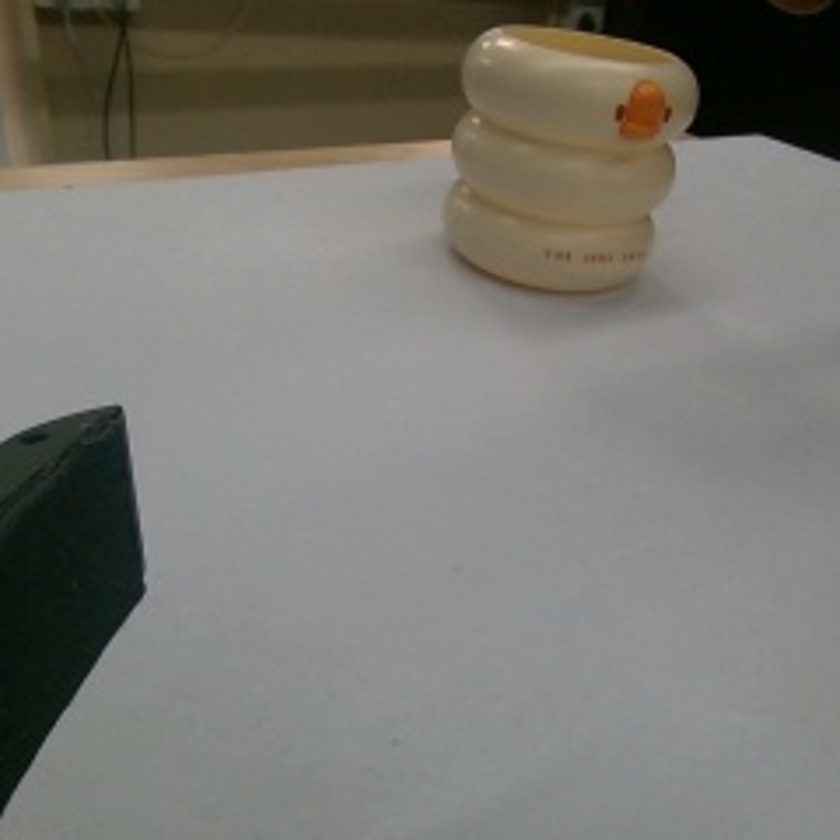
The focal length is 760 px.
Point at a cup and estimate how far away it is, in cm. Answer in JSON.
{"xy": [575, 159], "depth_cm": 31.4}
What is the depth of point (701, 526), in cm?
22.6
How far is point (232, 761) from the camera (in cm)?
15.1
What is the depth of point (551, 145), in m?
0.315
